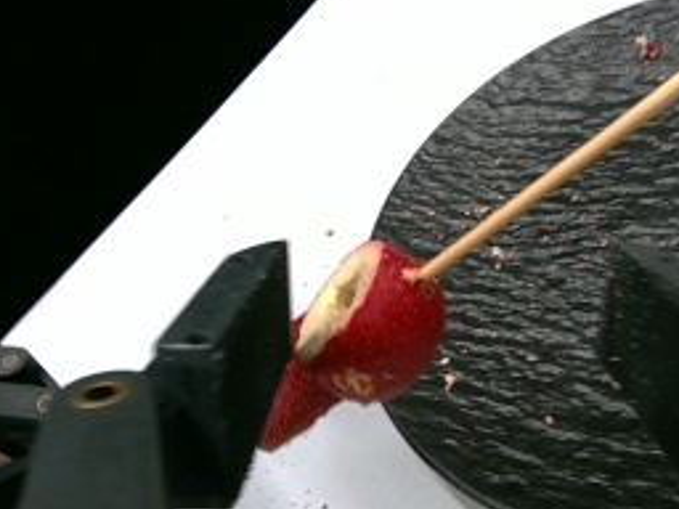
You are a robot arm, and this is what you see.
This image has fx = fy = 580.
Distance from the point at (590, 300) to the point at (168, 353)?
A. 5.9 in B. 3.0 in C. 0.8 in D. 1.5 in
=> A
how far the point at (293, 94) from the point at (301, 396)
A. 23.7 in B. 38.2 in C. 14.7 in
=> C
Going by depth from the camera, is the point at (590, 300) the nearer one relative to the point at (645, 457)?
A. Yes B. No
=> B
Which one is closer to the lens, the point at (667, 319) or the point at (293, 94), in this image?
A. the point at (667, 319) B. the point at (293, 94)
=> A
